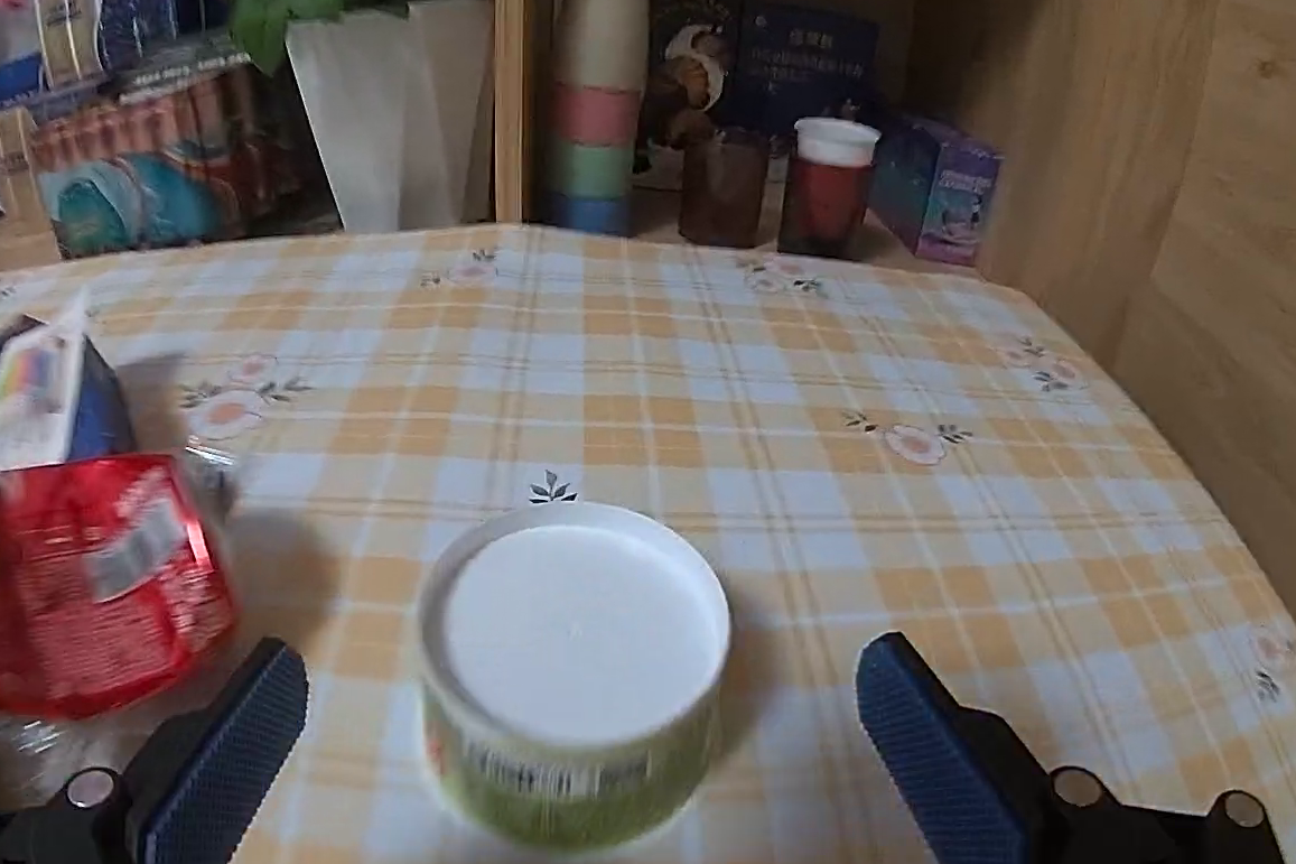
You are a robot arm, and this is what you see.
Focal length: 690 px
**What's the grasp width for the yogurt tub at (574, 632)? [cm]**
about 6.4 cm

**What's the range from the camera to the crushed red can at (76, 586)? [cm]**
about 15.3 cm

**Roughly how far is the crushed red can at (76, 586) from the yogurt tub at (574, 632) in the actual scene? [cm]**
about 14.1 cm

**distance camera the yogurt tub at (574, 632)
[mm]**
about 153 mm

